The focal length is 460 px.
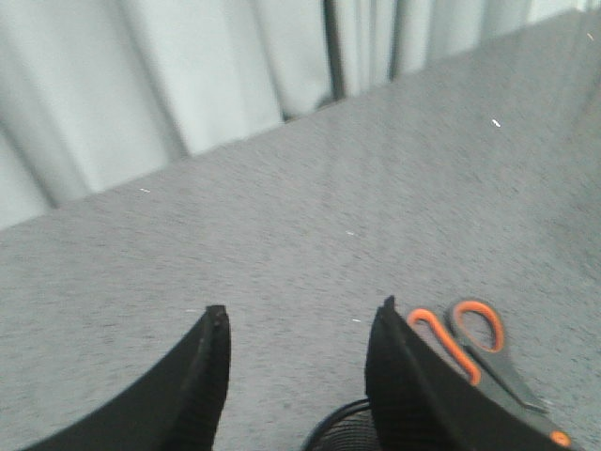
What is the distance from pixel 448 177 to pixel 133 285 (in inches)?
12.86

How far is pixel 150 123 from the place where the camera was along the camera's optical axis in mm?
489

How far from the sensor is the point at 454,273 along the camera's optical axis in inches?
15.52

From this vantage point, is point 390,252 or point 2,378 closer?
point 2,378

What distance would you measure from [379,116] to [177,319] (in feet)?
1.153

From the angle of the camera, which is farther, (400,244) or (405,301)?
(400,244)

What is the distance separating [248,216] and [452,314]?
206 millimetres

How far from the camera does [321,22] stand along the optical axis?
56.3 centimetres

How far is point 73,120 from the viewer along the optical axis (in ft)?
1.419

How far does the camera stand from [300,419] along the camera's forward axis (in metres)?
0.307

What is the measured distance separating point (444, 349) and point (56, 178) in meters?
0.397

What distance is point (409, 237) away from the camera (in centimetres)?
42.7

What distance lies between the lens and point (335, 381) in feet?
1.067

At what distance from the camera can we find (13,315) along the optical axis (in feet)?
1.231

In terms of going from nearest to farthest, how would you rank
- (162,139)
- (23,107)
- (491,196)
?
(23,107) < (491,196) < (162,139)

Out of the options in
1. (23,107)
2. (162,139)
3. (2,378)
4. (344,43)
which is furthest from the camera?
(344,43)

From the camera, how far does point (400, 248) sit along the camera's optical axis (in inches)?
16.40

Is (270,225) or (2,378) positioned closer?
(2,378)

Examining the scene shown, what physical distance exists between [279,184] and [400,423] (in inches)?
16.02

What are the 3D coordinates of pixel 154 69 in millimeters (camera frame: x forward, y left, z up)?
(470, 148, 138)

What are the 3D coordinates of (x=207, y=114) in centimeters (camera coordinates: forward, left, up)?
(51.1, 10.4, 10.2)

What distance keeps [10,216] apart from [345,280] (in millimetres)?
324

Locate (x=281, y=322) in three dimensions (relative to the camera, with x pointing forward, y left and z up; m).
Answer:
(0.362, 0.016, -0.091)
